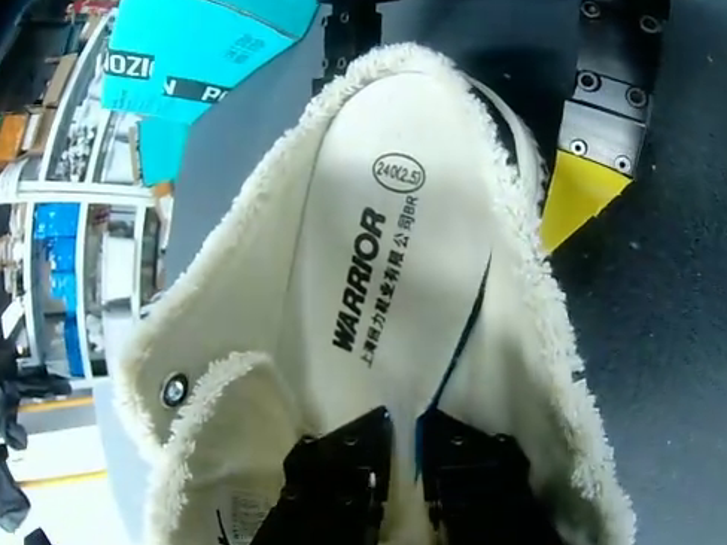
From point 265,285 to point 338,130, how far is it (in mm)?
56

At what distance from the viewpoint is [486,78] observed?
0.099m

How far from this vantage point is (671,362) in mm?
56

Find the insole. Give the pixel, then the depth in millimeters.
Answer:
(383,247), 98 millimeters

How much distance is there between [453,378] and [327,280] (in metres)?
0.053

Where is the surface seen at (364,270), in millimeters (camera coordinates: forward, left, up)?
(103, 0, 1)

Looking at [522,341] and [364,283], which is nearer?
[522,341]

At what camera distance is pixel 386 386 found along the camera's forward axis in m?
0.103

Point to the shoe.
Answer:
(218, 364)

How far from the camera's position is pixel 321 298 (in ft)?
0.359

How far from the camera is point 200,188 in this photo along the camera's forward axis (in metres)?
0.263

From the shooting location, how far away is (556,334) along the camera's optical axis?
2.44 inches

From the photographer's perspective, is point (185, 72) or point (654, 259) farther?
point (185, 72)

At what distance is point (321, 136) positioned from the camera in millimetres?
100

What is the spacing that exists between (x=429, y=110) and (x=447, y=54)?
0.205 ft

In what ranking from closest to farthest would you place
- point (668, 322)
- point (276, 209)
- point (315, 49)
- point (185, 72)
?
point (668, 322) < point (276, 209) < point (315, 49) < point (185, 72)

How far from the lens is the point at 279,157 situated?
97 millimetres

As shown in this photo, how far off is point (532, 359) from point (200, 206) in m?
0.284

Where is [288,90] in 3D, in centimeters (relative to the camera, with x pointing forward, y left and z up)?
(18.2, 5.3, 12.2)
